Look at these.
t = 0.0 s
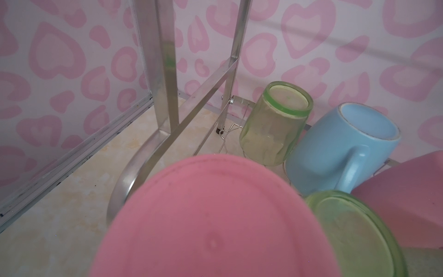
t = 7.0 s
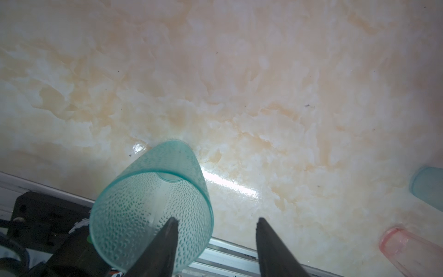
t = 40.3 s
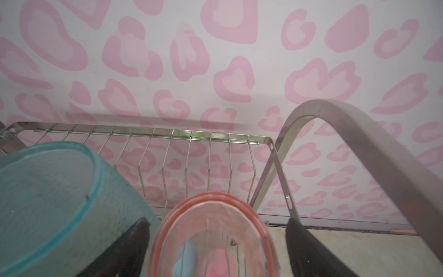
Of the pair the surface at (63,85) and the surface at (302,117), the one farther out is the surface at (63,85).
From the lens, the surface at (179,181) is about 380mm away.
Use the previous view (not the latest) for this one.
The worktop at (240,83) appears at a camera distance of 203mm.
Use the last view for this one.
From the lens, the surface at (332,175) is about 345mm away.
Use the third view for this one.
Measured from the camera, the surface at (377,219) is 467mm away.
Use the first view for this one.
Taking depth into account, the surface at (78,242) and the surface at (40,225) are 56mm apart.
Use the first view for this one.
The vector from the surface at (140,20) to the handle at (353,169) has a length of 198mm.
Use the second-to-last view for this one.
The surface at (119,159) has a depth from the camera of 202mm.
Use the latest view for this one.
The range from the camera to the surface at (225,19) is 177mm.
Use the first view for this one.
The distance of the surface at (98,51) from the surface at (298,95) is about 346mm.
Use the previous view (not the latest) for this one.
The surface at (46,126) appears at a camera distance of 181mm.
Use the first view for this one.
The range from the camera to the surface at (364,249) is 97mm.
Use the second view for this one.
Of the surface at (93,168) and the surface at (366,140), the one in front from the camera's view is the surface at (93,168).
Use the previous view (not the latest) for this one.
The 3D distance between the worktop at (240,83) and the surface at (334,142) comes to 178mm.
